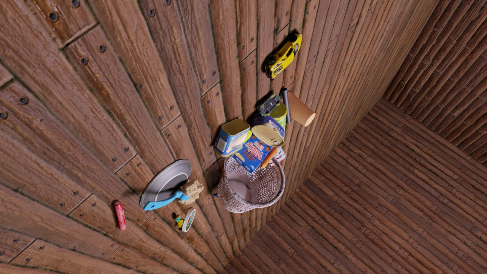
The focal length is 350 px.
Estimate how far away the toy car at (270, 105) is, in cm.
110.2
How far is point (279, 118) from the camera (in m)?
1.207
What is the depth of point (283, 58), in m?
0.936
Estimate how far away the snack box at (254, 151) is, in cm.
118.2
